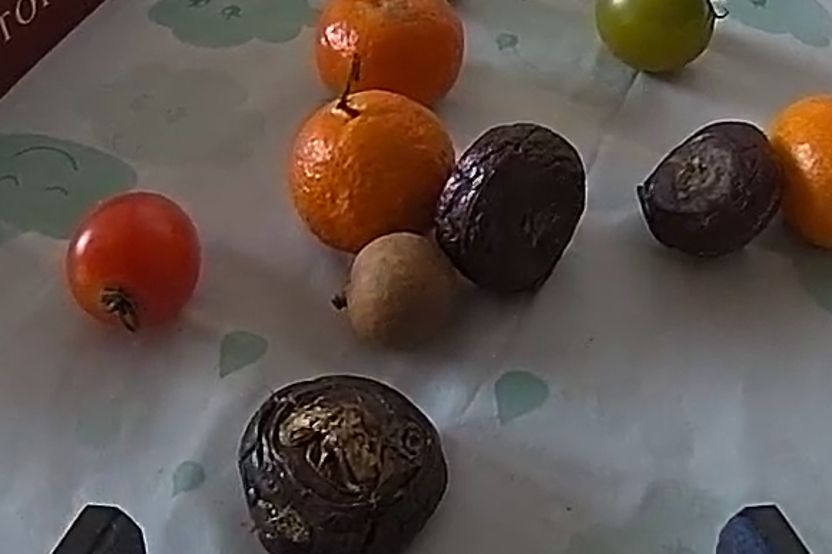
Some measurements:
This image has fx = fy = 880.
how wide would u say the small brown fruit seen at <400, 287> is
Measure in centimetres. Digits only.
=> 2.5
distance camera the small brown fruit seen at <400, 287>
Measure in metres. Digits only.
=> 0.187
